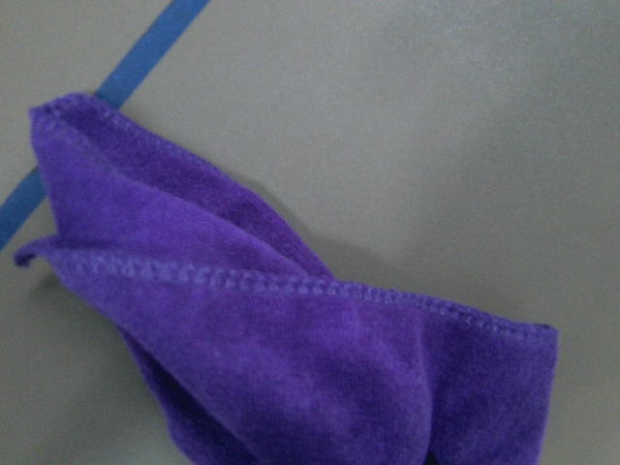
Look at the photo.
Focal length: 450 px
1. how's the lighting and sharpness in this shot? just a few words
dim, a bit soft and grainy
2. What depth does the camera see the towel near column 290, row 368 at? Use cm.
13.4
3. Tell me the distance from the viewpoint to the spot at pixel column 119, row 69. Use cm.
15.0
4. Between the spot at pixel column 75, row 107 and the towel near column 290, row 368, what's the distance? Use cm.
10.5
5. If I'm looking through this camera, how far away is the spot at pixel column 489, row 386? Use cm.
14.6
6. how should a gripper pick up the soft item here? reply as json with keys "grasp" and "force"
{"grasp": "pinch a raised fold from above", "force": "light but firm enough that it doesn't slip"}
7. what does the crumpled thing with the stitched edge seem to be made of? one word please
fabric
